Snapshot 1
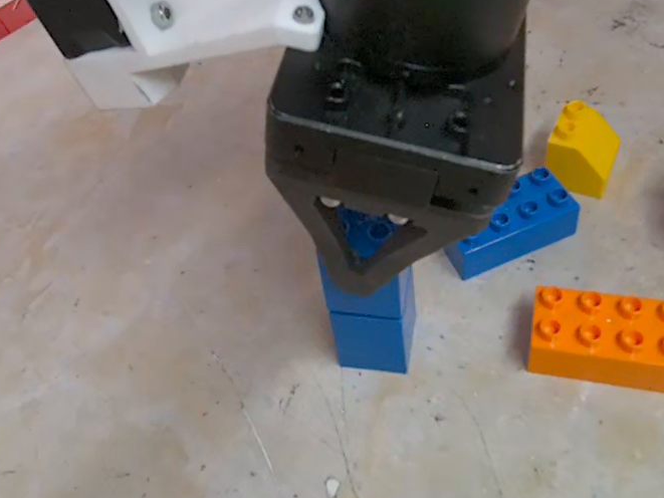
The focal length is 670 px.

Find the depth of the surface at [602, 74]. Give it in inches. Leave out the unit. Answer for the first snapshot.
16.4
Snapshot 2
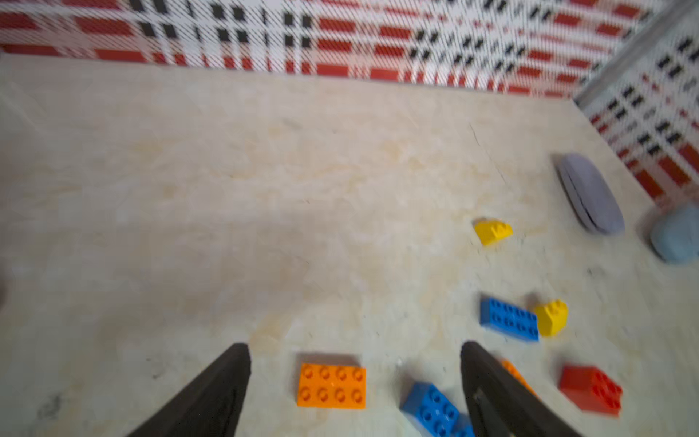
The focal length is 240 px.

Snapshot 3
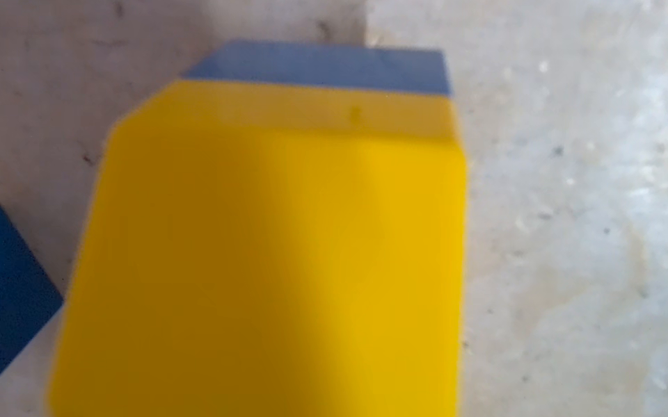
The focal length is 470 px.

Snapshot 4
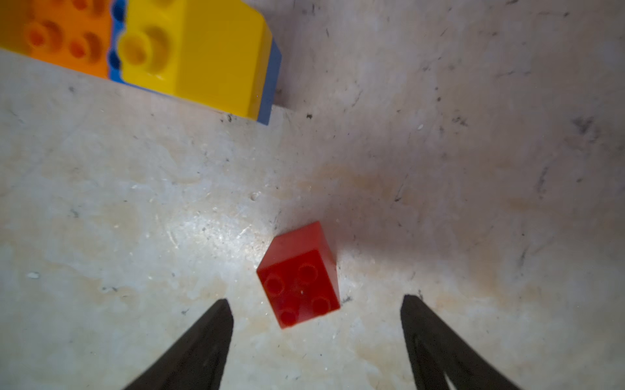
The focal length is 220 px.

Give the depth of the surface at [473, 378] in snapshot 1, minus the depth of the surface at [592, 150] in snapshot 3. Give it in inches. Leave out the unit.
8.4
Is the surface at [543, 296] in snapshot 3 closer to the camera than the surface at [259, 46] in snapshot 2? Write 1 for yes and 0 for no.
1
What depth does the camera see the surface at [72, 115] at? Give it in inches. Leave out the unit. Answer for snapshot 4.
5.2
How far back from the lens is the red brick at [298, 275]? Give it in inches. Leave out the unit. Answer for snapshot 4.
3.9
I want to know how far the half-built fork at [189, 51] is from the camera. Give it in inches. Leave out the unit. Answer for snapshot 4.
2.5
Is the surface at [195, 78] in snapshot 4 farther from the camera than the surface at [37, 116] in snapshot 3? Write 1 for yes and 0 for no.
0
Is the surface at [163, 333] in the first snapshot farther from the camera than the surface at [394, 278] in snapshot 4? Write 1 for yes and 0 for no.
1
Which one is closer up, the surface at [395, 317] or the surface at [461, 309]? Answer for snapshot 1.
surface at [395, 317]
